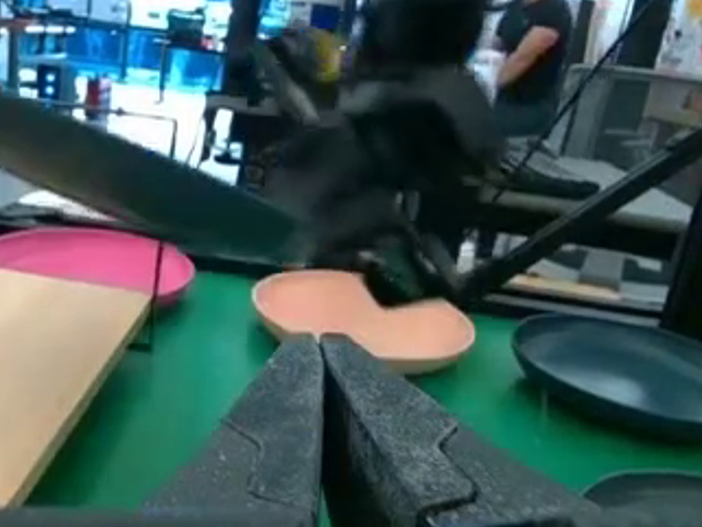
what is distance of the spot at pixel (403,261) to the camera
I need it in cm.
Answer:
Looks like 42.6 cm.
Which one is more distant from the lens: the spot at pixel (88,5) or the spot at pixel (552,344)?
Answer:
That would be the spot at pixel (88,5).
The spot at pixel (447,313) and the spot at pixel (189,289): distance? I need it in cm.
Answer:
I get 24.7 cm.
Of the spot at pixel (189,289) and the spot at pixel (33,473), which one is farther from the camera?
Answer:
The spot at pixel (189,289).
